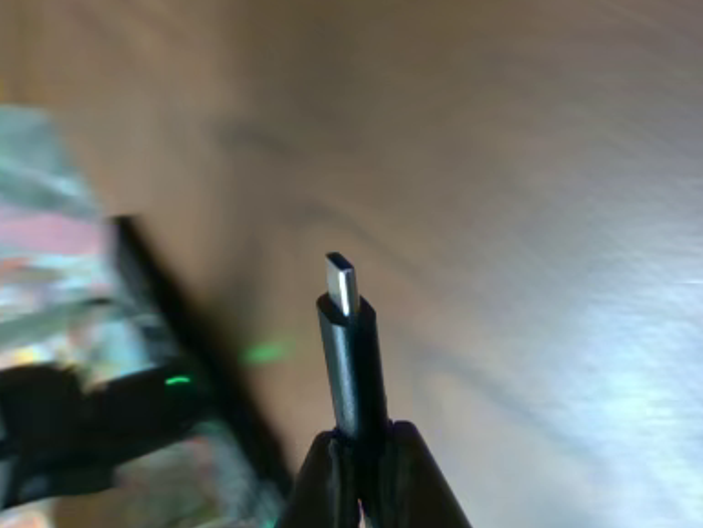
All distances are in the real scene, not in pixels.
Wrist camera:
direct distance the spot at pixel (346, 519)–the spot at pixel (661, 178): 16 centimeters
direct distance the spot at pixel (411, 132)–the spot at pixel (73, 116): 52 centimeters
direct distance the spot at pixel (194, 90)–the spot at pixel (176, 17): 5 centimeters
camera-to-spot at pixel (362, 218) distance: 30 centimeters
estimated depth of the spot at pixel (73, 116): 65 centimeters
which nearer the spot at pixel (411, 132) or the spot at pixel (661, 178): the spot at pixel (661, 178)
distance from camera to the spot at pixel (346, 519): 7 centimeters
